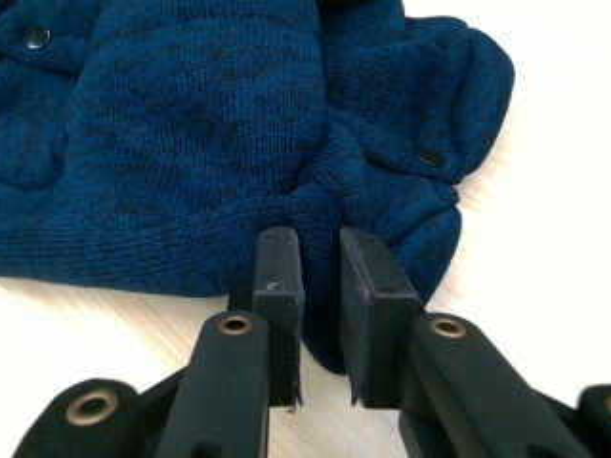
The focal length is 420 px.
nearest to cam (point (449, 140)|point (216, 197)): Point (216, 197).
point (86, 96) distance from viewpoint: 12.9 centimetres.
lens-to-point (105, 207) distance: 11.5 centimetres.
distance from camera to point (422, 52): 16.8 centimetres.
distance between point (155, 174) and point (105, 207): 1.7 centimetres.
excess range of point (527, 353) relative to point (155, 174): 2.6 centimetres.
